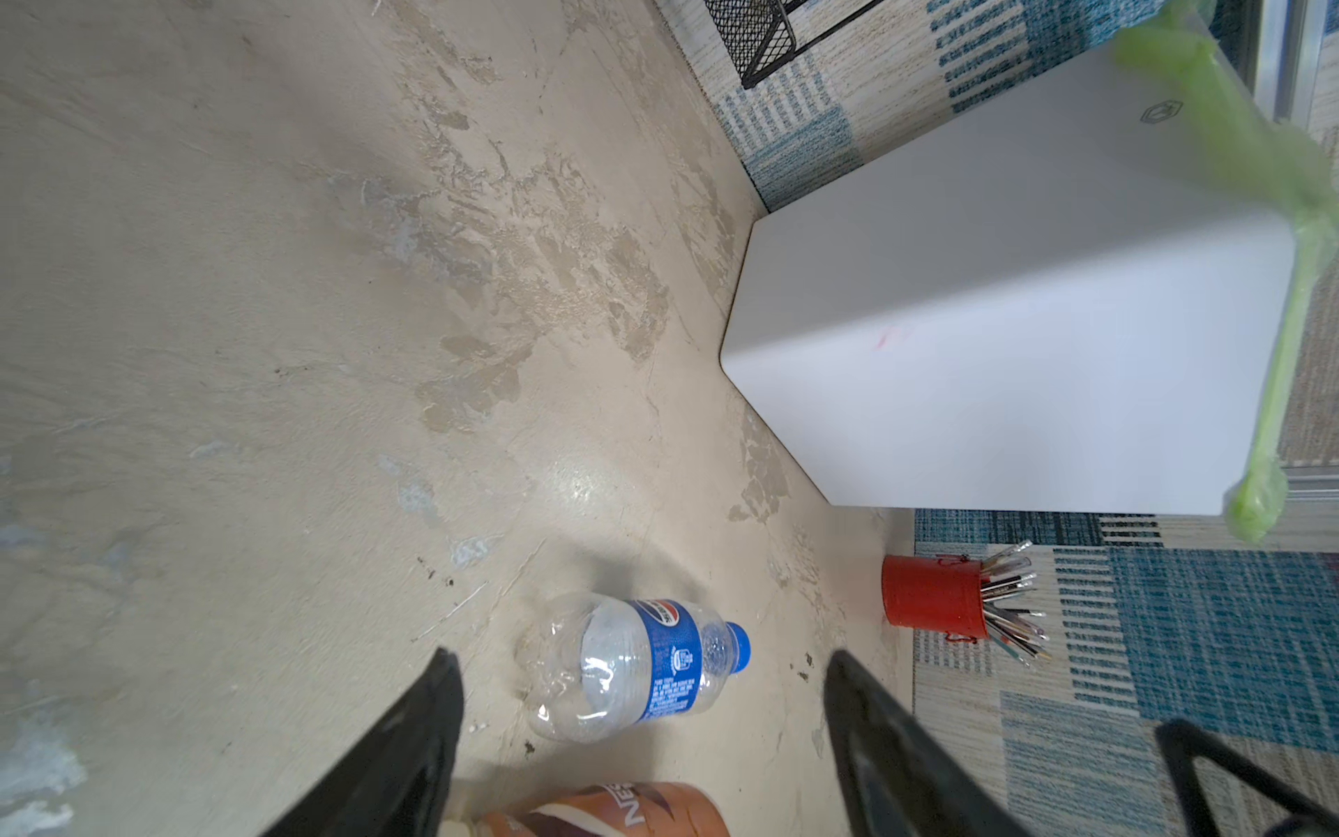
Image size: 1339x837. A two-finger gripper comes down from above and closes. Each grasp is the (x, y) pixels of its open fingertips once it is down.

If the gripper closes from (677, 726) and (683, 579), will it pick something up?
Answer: Yes

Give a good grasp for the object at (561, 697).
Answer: [[649, 730], [656, 578]]

